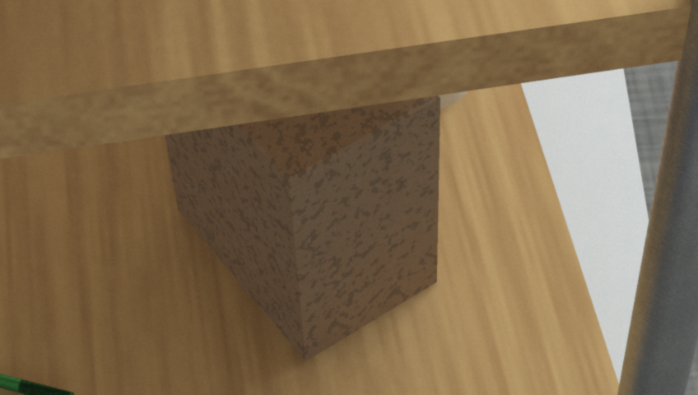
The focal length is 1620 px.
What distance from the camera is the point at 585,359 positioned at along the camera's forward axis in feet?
1.823

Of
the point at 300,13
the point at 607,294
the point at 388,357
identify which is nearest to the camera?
the point at 300,13

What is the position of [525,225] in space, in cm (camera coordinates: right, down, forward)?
(6.5, 1.0, 59.4)

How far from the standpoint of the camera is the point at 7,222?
60.2 cm

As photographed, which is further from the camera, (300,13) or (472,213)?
(472,213)

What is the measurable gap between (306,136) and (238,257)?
86mm

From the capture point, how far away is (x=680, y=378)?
48.5cm

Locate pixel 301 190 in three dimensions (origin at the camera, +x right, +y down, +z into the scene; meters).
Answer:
(-0.014, -0.002, 0.490)

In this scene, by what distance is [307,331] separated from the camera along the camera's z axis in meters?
0.545

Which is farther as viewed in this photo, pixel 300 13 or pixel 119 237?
pixel 119 237

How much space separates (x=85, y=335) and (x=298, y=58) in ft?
0.753

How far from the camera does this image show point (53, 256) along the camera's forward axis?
1.939 feet

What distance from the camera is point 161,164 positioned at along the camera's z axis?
618 millimetres

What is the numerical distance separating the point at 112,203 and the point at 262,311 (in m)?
0.077

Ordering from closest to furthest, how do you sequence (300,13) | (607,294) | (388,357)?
1. (300,13)
2. (388,357)
3. (607,294)

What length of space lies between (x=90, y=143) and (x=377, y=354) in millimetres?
206

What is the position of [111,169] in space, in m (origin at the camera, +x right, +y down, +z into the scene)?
(-0.091, -0.011, 0.617)

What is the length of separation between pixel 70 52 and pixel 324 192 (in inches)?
5.57

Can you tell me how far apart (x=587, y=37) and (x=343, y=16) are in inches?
2.25

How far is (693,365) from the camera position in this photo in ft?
1.886

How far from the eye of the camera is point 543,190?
604 millimetres

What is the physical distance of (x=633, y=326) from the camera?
476mm
